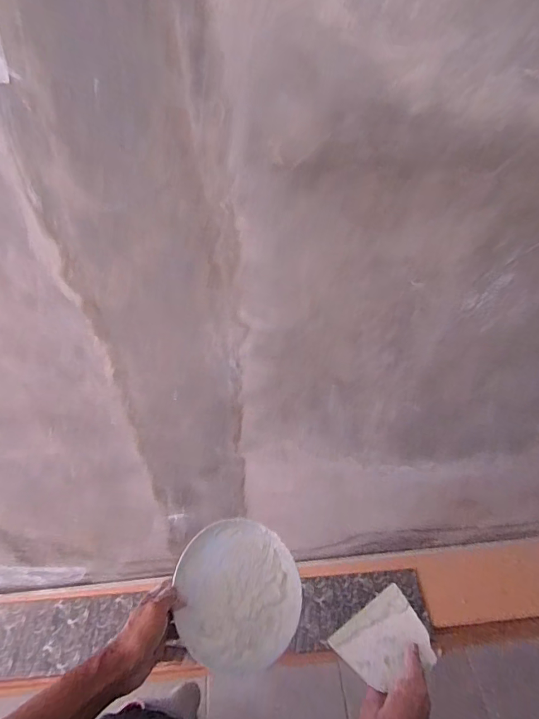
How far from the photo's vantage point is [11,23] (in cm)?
38.0

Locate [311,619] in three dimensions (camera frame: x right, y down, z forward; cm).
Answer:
(13.4, 82.8, 132.2)

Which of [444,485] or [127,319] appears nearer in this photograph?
[127,319]

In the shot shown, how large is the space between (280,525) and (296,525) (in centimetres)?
5.3

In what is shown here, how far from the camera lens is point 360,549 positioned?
136.4cm

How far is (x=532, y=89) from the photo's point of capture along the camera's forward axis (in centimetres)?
45.6

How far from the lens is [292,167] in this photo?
1.634 ft

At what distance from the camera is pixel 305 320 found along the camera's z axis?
67.3 cm

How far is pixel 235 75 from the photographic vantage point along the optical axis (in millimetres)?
427

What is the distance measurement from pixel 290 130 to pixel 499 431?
2.767ft

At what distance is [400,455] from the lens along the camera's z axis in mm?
1030

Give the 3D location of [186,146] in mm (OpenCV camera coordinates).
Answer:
(-95, -242, 472)

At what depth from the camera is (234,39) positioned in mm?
405

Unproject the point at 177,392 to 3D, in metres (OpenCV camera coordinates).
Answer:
(-0.171, 0.062, 0.772)

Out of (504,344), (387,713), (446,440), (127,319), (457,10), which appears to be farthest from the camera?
(446,440)

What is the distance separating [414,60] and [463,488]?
1111 mm

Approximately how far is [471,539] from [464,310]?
101.7 cm

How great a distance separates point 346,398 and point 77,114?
633 mm

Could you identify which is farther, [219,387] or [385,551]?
[385,551]

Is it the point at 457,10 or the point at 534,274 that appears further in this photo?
the point at 534,274

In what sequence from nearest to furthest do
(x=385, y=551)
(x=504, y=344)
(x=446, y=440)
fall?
1. (x=504, y=344)
2. (x=446, y=440)
3. (x=385, y=551)

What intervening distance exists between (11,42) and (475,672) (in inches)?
67.23

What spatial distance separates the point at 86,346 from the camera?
0.664 metres
